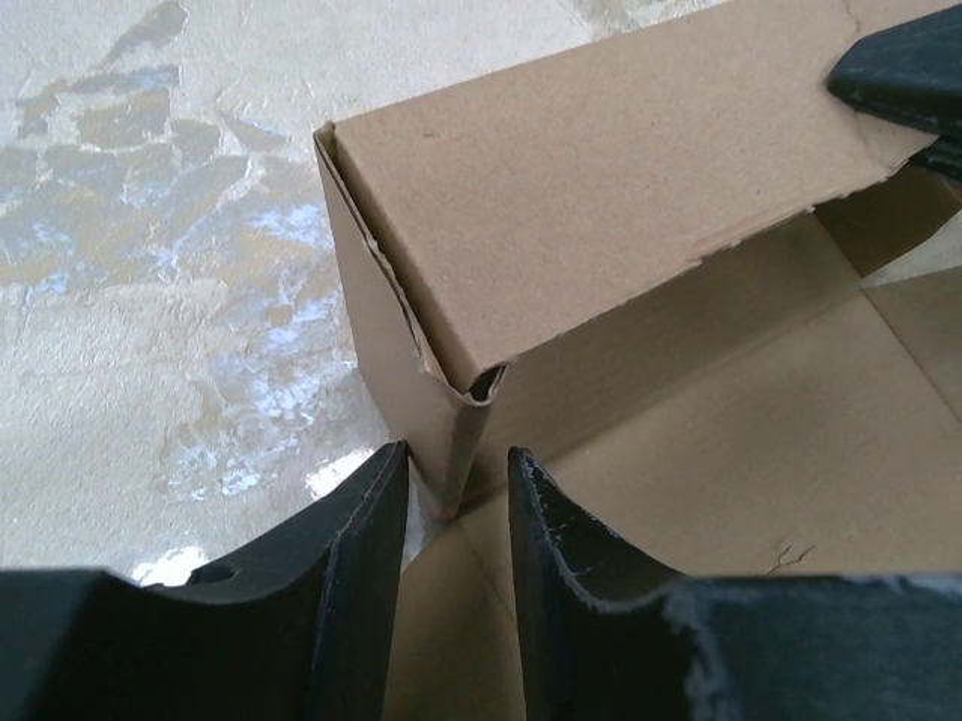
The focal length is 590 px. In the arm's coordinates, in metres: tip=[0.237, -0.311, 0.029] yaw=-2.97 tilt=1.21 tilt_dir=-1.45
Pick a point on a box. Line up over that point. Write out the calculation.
Box: pixel (626, 251)
Where the gripper would land: (458, 462)
Gap right in the picture: about 0.018 m
Gap up in the picture: about 0.018 m
Picture right, in the arm's axes = (cos(yaw), sin(yaw)) = (cos(-2.97), sin(-2.97)) = (-0.985, -0.171)
Picture up, in the arm's axes = (-sin(yaw), cos(yaw)) = (0.171, -0.985)
Move = gap right * picture right + gap up * picture up = 0.018 * (-0.985, -0.171) + 0.018 * (0.171, -0.985) = (-0.015, -0.021) m
Goal = tip + move = (0.237, -0.311) + (-0.015, -0.021) = (0.222, -0.332) m
Distance to move = sqrt((-0.015)^2 + (-0.021)^2) = 0.026 m
Lined up to begin with (within 0.02 m)? 0.026 >= 0.02, so no
